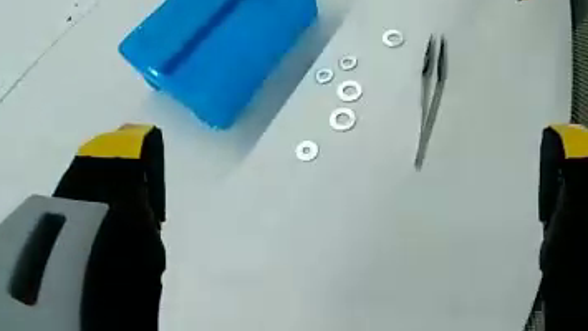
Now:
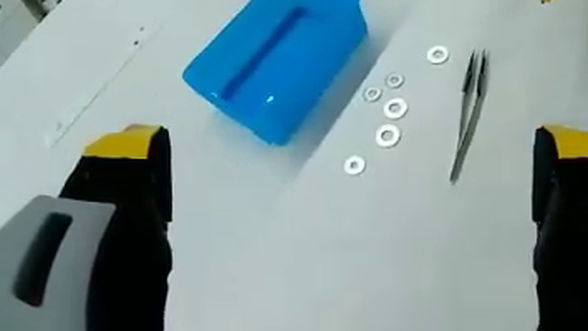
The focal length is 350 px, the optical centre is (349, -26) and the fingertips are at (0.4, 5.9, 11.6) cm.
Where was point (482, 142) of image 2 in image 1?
[444, 127]
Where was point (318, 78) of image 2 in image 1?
[265, 58]
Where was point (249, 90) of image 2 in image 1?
[190, 67]
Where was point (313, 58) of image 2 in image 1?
[259, 36]
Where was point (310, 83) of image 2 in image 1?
[256, 63]
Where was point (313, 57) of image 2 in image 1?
[259, 34]
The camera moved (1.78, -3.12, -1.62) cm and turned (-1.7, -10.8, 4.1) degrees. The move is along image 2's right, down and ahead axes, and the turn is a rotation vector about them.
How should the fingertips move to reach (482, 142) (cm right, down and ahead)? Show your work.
In image 1: (444, 127)
Lens distortion: too large to triangulate
Estimated depth ~ 23.0 cm
Right of the camera ~ 10.1 cm
Down from the camera ~ 12.7 cm
From the fingertips = (right, down, depth) - fingertips = (10.1, 12.7, 23.0) - (0.4, 5.9, 11.6) = (9.7, 6.8, 11.4) cm
If I closed now, would that point be between the fingertips? no
